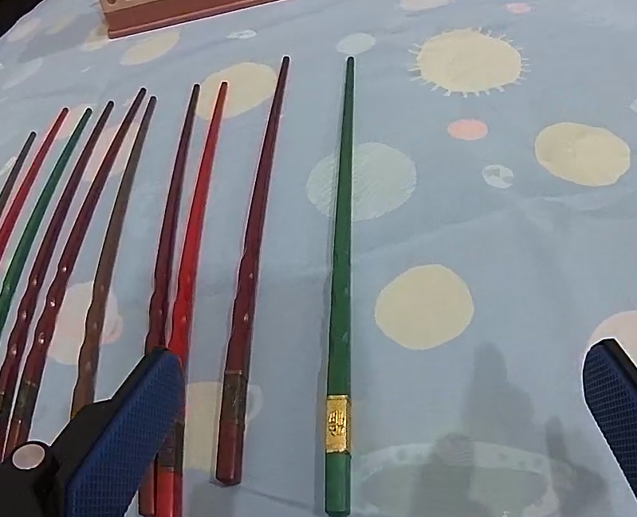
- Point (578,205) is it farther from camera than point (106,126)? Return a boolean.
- False
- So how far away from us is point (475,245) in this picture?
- Estimated at 18.8 cm.
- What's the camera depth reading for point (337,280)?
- Point (337,280) sits about 18.9 cm away.
